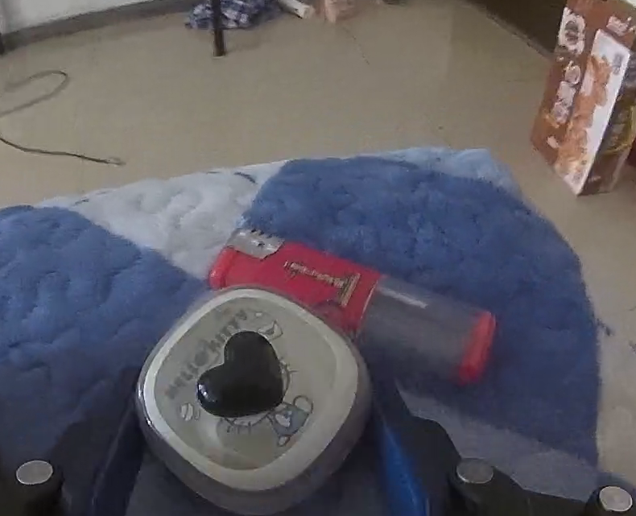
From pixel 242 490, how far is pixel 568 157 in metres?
1.094

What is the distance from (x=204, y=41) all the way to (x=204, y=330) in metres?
1.488

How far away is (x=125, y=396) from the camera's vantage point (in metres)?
0.098

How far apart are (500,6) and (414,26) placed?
1.487 ft

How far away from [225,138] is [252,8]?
683 mm

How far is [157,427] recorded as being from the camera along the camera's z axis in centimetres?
9.2

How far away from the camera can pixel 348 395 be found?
9.9 centimetres

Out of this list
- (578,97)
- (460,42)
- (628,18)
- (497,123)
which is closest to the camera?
(628,18)

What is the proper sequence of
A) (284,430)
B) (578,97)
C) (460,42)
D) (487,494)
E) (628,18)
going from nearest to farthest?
(487,494) → (284,430) → (628,18) → (578,97) → (460,42)

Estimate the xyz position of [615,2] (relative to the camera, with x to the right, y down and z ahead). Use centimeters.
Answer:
(59.1, -47.7, 75.3)

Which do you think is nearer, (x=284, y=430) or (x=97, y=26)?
(x=284, y=430)

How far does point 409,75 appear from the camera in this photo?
1.264 m

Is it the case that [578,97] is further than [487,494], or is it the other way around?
[578,97]

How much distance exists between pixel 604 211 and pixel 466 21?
3.026ft

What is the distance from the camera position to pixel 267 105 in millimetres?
1156

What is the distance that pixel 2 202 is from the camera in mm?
919

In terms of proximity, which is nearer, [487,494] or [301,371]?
[487,494]

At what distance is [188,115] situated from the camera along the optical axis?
1.127m

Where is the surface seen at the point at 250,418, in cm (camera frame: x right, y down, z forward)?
(-1.3, 3.2, 9.6)

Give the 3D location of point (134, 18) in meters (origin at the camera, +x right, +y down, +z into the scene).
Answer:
(-0.627, -0.850, 1.543)

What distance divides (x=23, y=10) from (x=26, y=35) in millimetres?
101

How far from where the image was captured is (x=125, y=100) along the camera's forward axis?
1181 mm

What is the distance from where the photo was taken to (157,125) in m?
1.103
